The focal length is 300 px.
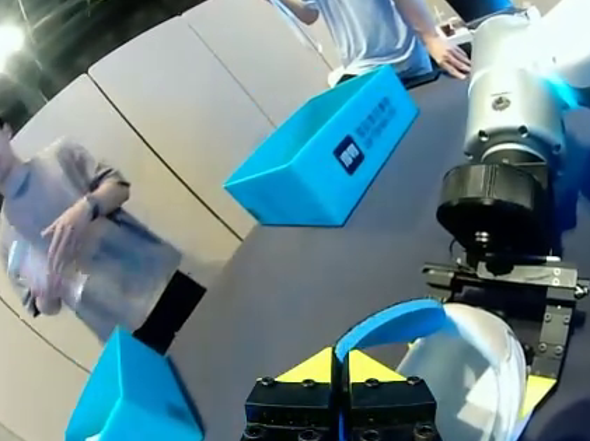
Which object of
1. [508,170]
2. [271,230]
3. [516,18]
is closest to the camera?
[508,170]

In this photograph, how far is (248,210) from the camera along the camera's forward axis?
700mm

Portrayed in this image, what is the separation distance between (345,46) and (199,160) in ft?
3.82

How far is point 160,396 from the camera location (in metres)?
0.38

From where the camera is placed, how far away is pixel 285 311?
433mm

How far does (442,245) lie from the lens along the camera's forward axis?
12.50 inches

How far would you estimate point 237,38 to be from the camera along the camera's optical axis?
1893 mm

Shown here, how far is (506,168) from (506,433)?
0.474 feet

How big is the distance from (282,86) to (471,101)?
2130 millimetres

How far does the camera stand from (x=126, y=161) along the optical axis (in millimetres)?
1474

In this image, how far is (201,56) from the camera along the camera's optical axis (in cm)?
175.5

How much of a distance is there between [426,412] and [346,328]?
10.86 inches

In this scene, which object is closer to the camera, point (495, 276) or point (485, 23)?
point (495, 276)

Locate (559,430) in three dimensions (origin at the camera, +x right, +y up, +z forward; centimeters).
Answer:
(18.1, -15.1, 10.3)

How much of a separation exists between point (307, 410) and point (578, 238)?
296 mm

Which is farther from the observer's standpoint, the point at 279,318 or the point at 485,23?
the point at 279,318

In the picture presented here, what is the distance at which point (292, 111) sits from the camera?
2169 millimetres

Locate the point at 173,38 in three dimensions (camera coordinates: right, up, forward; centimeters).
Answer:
(-87.7, 122.8, 161.8)

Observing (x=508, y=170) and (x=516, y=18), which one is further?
(x=516, y=18)

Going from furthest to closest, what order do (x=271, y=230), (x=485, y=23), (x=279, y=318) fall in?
(x=271, y=230) > (x=279, y=318) > (x=485, y=23)

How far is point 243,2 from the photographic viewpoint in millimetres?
1877

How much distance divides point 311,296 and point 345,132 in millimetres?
280

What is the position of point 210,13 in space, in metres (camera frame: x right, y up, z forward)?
(-0.692, 1.537, 1.757)
